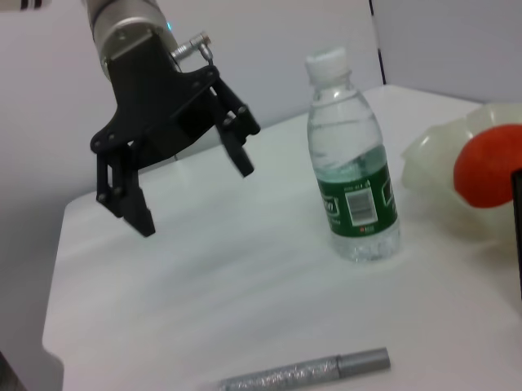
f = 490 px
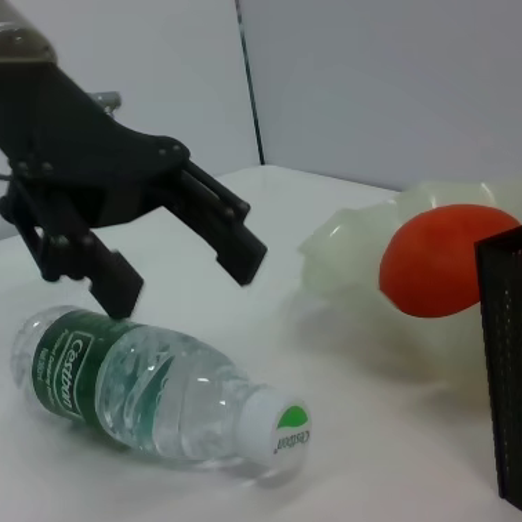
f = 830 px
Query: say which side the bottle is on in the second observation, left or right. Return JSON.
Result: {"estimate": "left"}
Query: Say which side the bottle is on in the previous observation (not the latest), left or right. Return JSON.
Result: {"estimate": "right"}
